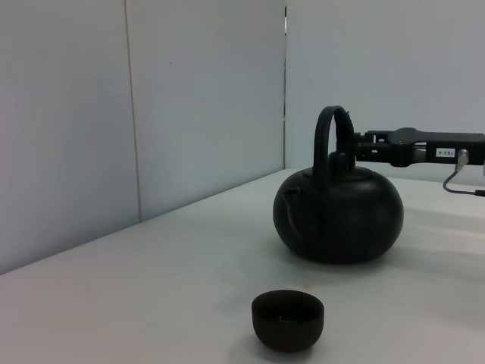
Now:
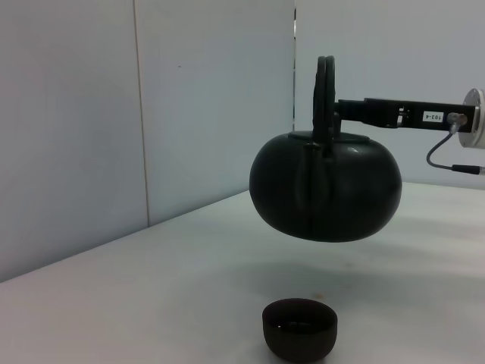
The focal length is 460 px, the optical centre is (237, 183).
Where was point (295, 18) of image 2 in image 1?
[285, 15]
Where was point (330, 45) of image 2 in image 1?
[320, 42]
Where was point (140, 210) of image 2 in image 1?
[132, 205]
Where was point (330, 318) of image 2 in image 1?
[317, 309]
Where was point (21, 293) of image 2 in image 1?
[15, 287]
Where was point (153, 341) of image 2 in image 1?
[145, 332]
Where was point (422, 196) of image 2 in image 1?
[410, 190]
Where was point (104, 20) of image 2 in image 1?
[95, 17]
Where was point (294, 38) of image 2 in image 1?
[285, 34]
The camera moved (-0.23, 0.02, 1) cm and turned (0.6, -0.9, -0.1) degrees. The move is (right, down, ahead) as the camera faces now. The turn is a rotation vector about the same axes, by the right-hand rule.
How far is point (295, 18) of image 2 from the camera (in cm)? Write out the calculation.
Same point in image 1: (285, 15)
Lens distortion: small
Without the rotation = (285, 15) rotated by (-0.6, 0.9, 0.1) degrees = (292, 20)
Parallax in x = 292 − 295 = -3 px, too small to triangulate
Estimated depth ≈ 88.6 cm
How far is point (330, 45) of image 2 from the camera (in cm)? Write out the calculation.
Same point in image 1: (320, 42)
Lens distortion: small
Without the rotation = (320, 42) rotated by (-0.6, 0.9, 0.1) degrees = (327, 47)
Parallax in x = 327 − 330 = -3 px, too small to triangulate
Estimated depth ≈ 86.0 cm
